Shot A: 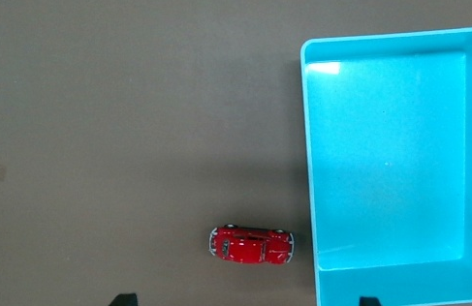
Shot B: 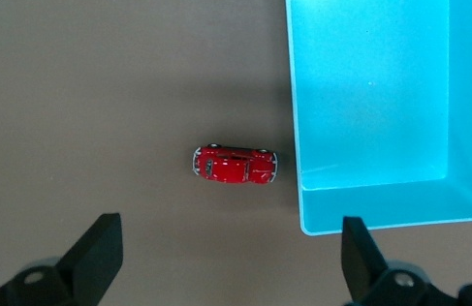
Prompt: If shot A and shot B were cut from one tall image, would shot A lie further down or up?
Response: Up.

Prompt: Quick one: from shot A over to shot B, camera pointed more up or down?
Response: Down.

